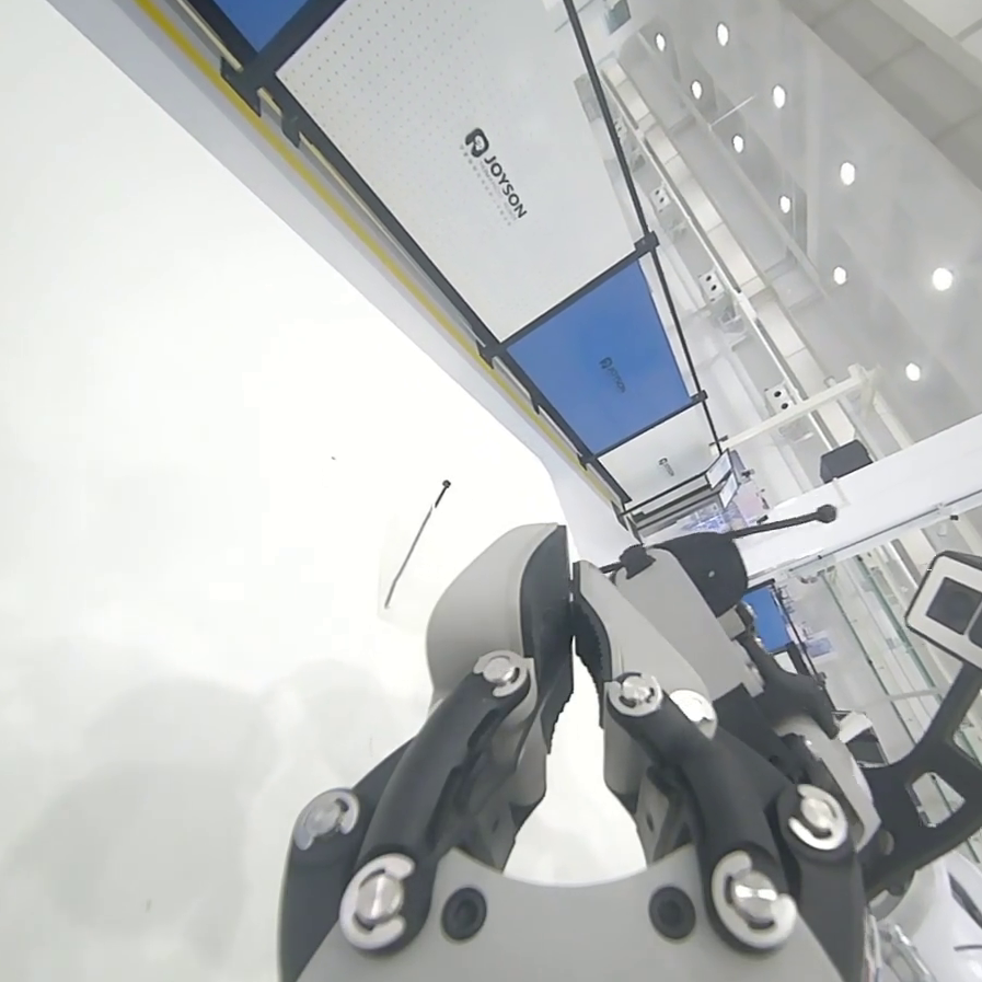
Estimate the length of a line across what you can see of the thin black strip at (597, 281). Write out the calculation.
True size: about 67.2 cm
Opposite edges: (516, 342), (655, 238)
Apparent size = sqrt((655 - 516)^2 + (342 - 238)^2) = 174 px
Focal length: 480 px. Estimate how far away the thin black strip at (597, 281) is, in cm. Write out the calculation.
Distance from the camera = focal length * true size / apparent size = 480 * 67.2 / 174 = 185.4 cm
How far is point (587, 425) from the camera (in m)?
2.53
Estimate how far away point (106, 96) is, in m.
0.25
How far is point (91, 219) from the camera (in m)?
0.22
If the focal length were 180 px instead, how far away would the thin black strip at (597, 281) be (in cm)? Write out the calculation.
Distance from the camera = focal length * true size / apparent size = 180 * 67.2 / 174 = 69.5 cm
